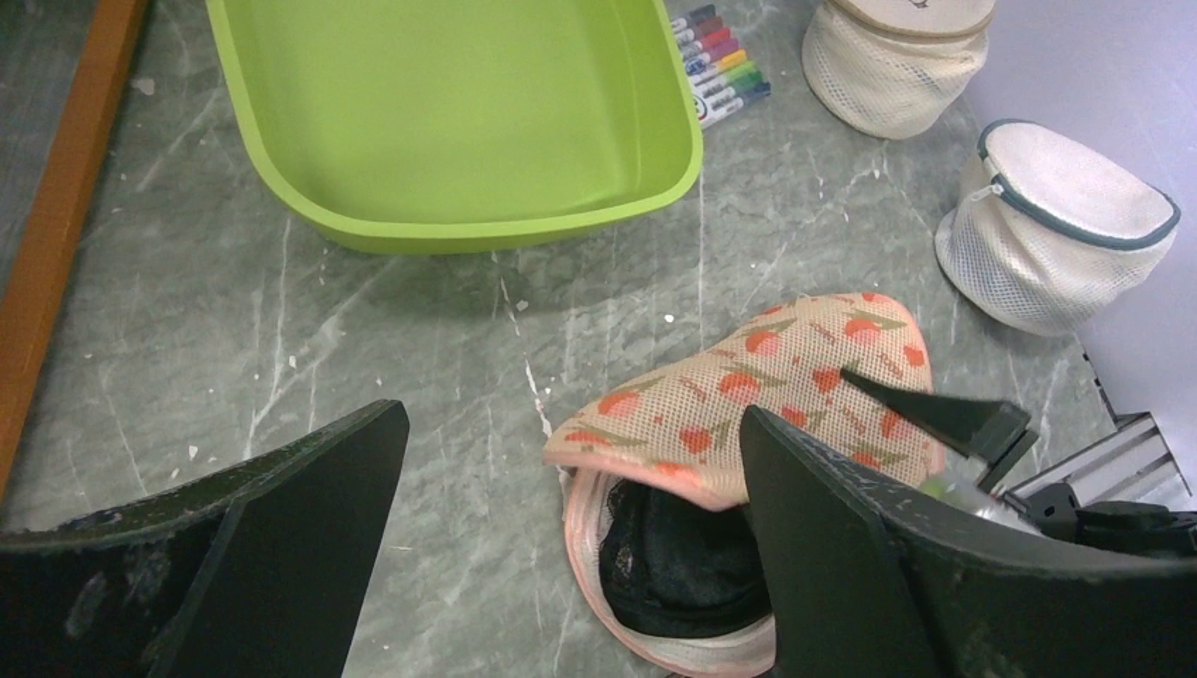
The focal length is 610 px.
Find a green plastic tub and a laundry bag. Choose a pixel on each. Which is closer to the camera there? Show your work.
Green plastic tub: pixel (463, 126), depth: about 42.9 cm
Laundry bag: pixel (1057, 232), depth: about 48.4 cm
Comparison: 42.9 < 48.4
Answer: green plastic tub
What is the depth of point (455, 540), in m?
0.355
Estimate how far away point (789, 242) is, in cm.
52.2
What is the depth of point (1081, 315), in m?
0.535
